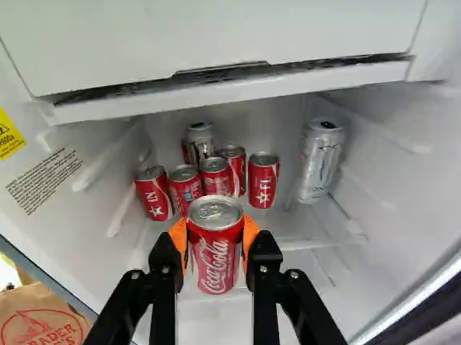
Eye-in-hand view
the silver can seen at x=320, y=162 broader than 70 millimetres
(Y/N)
N

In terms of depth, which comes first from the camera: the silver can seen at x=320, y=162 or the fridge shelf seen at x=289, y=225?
the silver can

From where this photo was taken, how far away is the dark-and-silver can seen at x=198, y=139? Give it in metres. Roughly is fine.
0.36 metres

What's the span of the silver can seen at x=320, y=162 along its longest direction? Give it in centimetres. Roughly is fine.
15 centimetres

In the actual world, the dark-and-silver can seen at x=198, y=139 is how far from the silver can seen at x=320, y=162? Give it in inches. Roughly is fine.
9 inches

